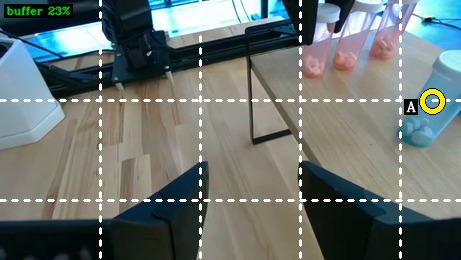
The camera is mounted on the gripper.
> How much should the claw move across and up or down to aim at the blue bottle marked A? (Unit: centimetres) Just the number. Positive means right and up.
(11.1, 2.2)
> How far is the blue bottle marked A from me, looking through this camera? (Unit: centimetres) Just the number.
14.3
